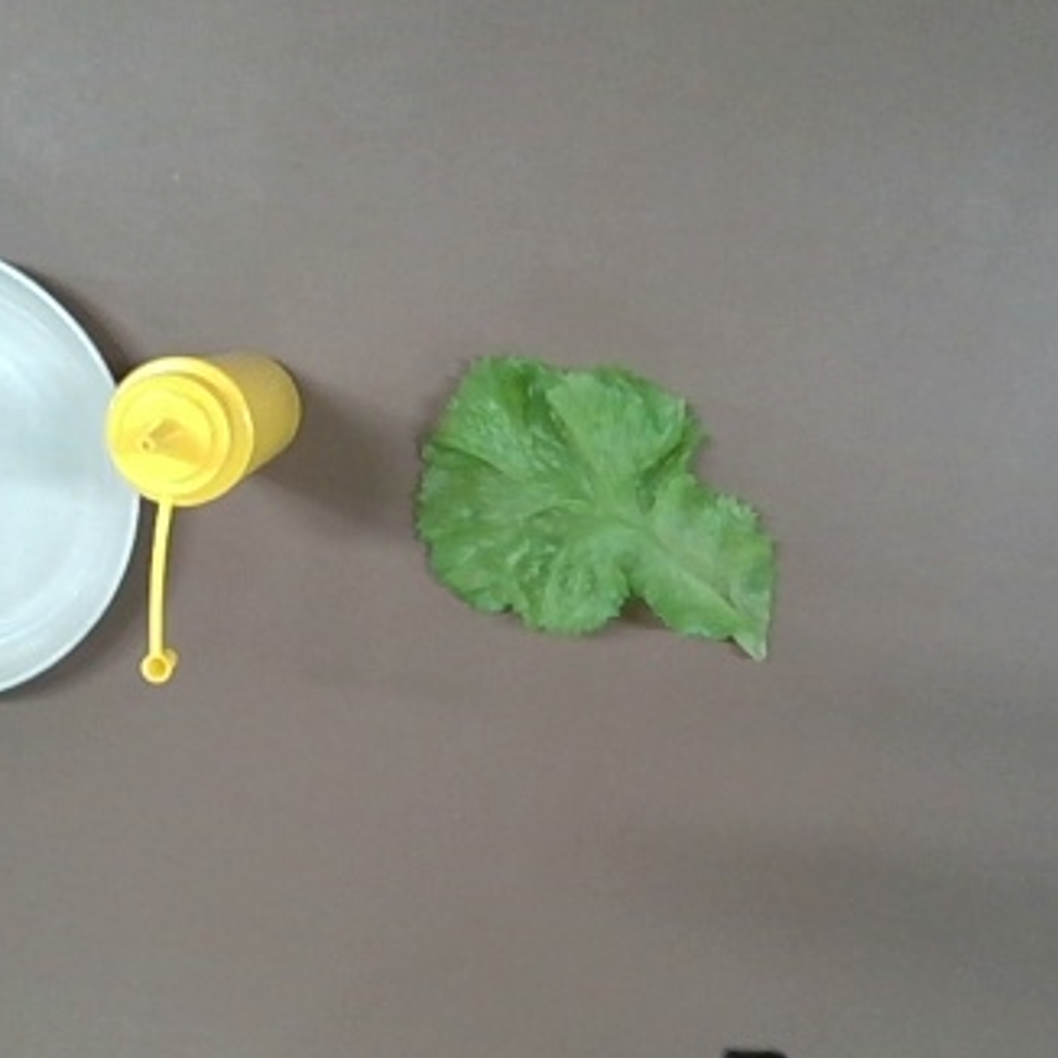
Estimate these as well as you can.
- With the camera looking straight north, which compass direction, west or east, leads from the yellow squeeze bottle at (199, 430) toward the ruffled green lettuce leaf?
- East
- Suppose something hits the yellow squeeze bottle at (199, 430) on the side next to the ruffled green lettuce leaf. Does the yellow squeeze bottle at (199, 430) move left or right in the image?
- Left
